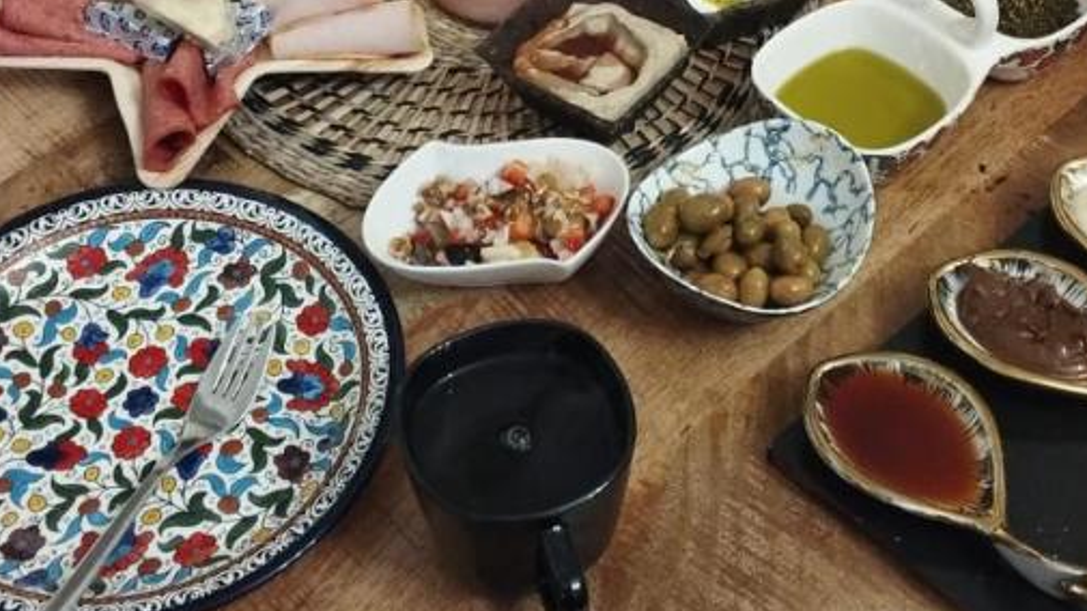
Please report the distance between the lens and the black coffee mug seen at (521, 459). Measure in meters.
0.916 m
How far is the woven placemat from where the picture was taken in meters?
1.158 m
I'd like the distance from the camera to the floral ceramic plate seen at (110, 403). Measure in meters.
1.002 m
